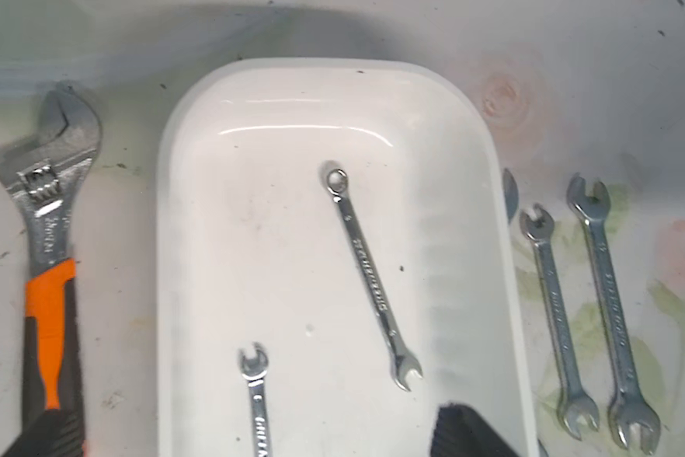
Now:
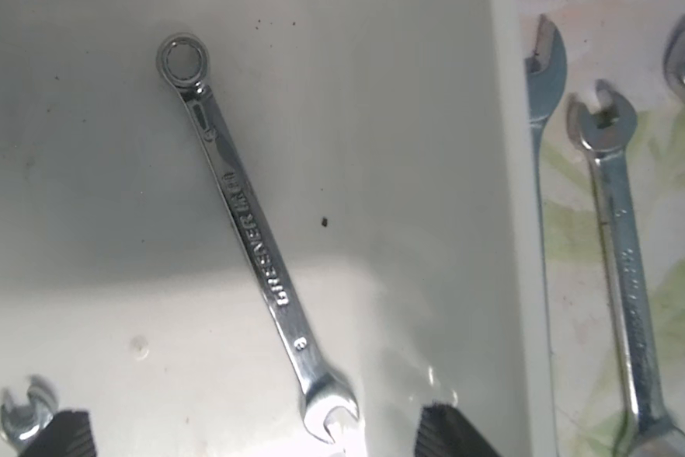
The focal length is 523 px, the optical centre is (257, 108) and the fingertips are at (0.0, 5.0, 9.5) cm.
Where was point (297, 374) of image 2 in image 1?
[390, 350]
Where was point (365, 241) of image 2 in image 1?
[423, 280]
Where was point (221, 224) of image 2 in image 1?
[352, 266]
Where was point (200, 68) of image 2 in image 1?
[345, 186]
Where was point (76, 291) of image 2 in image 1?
[278, 295]
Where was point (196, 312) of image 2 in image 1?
[338, 312]
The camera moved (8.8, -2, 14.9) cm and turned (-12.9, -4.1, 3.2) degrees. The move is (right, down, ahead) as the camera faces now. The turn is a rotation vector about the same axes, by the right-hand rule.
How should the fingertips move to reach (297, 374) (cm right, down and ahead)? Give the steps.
Same point in image 1: (390, 350)
Lens distortion: small
With the camera's turn undone = (390, 350) rotated by (12.9, 4.1, -3.2) degrees = (429, 214)
Disparity in y = 214 - 374 = -160 px
Pixels from centre = 214 - 108 = 106 px
Depth = (focal length × move down - pixels from centre × move ahead) / disparity = (523 × (-2) - 106 × 14.9) / (-160) = (-1046 - 1579.4) / (-160) = -2625.4 / (-160) = 16.4 cm
Right of the camera ≈ 1.3 cm
Down from the camera ≈ 7.8 cm
From the fingertips = (right, down, depth) - fingertips = (1.3, 7.8, 16.4) - (0.0, 5.0, 9.5) = (1.3, 2.8, 6.9) cm
Between the fingers? no
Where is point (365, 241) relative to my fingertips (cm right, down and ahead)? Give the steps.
Same point in image 1: (423, 280)
Lens distortion: small
With the camera's turn undone = (423, 280) rotated by (12.9, 4.1, -3.2) degrees = (463, 149)
Disparity in x = 463 - 365 = 98 px
Pixels from centre = 463 - 257 = 206 px
Depth = (focal length × move right - pixels from centre × move ahead) / disparity = (523 × 8.8 - 206 × 14.9) / 98 = (4602.4 - 3069.4) / 98 = 1533 / 98 = 15.6 cm
Right of the camera ≈ 3.2 cm
Down from the camera ≈ 3.7 cm
From the fingertips = (right, down, depth) - fingertips = (3.2, 3.7, 15.6) - (0.0, 5.0, 9.5) = (3.2, -1.3, 6.1) cm
Between the fingers? no
